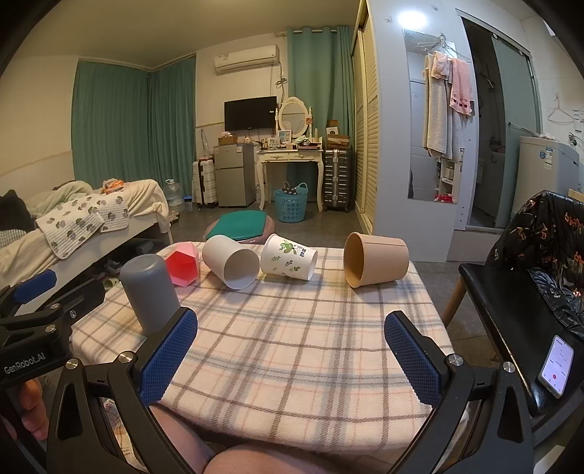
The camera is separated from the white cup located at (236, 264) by 368 millimetres.
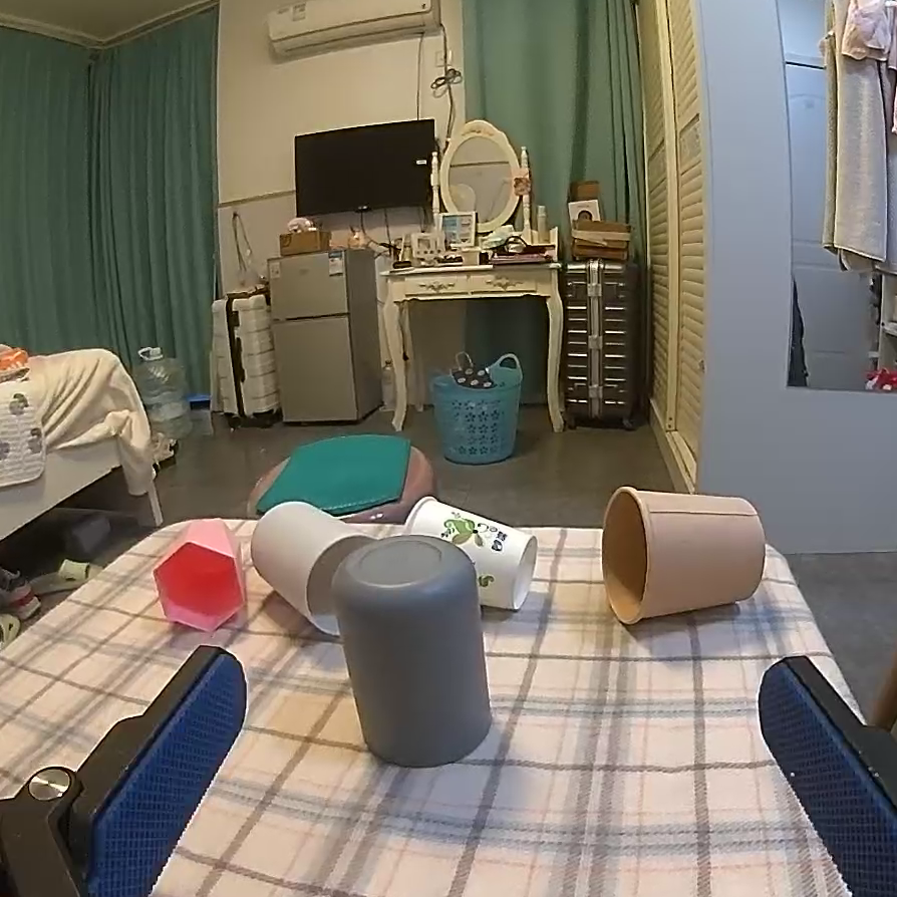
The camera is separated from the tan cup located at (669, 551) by 364 millimetres.
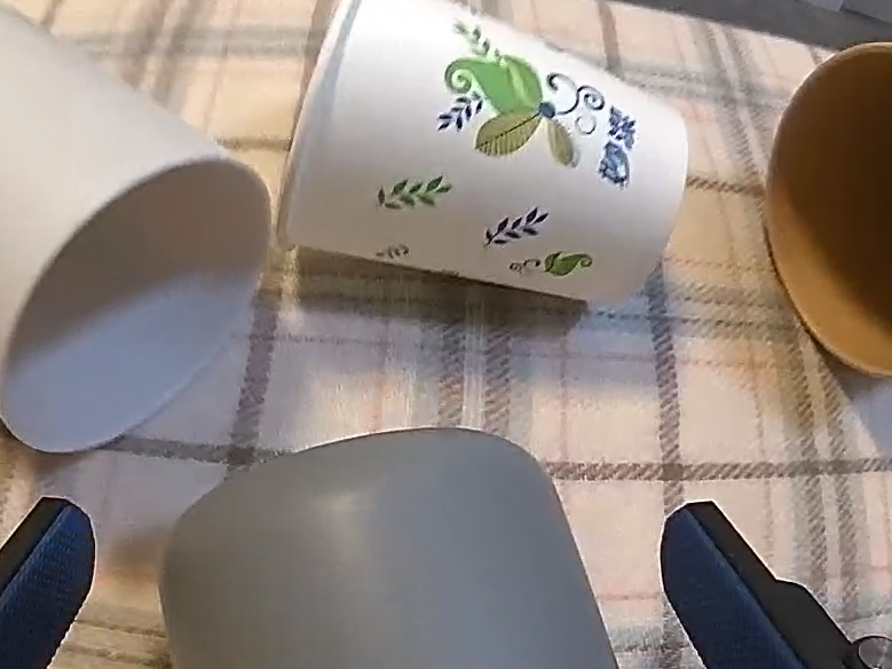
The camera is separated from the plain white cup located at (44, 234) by 104 millimetres.
